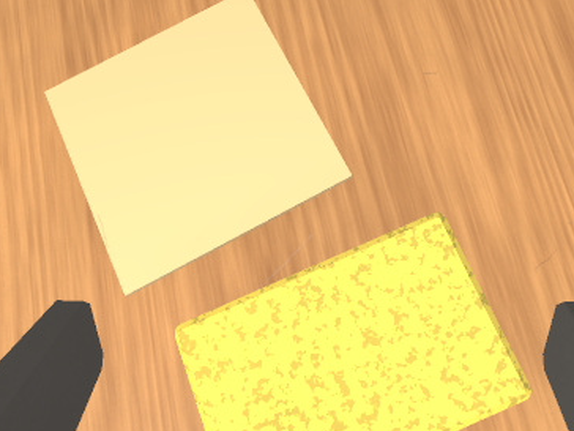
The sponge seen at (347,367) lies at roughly 14.9 centimeters from the camera.
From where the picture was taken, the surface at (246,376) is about 15.3 centimeters away.
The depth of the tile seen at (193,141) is 20.7 centimeters.
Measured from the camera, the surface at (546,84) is 18.8 centimeters away.
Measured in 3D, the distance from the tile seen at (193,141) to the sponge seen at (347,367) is 10.4 centimeters.
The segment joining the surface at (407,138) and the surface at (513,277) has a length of 6.1 centimeters.
